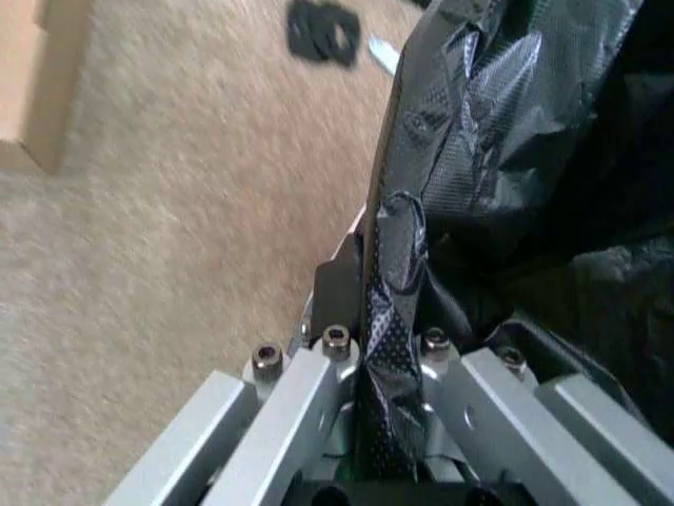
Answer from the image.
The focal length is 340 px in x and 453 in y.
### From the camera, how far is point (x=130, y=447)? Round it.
10 in

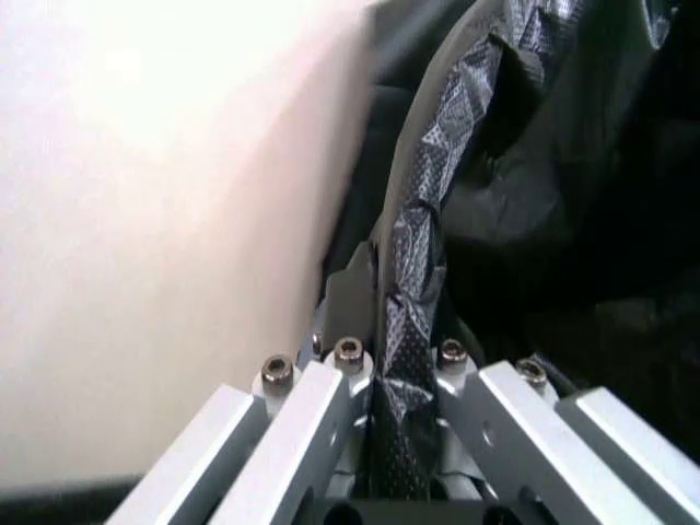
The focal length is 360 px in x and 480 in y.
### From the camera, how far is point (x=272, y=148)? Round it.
12 in

